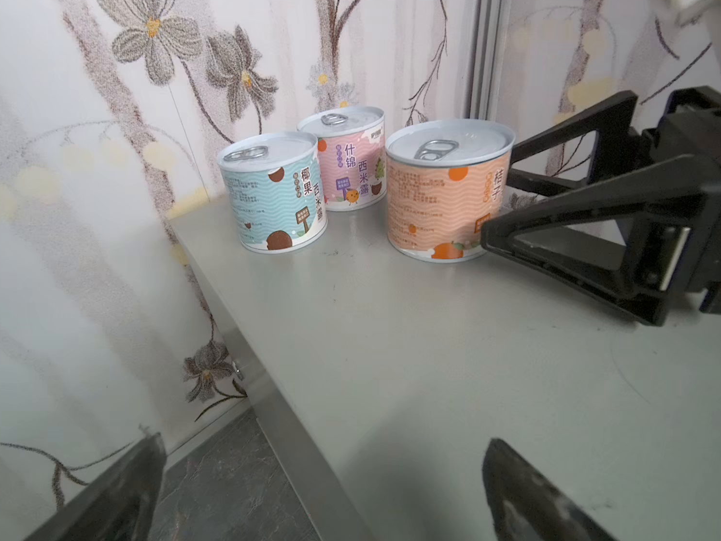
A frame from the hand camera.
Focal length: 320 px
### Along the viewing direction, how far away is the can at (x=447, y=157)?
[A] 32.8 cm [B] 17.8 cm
[B] 17.8 cm

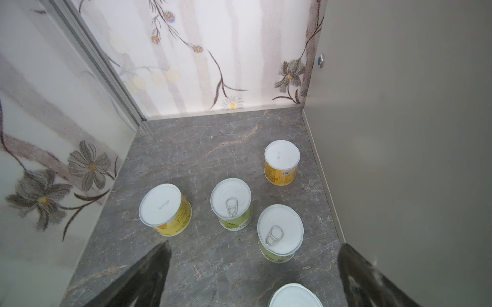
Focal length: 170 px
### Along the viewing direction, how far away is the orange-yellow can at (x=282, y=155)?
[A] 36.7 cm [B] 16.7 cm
[A] 36.7 cm

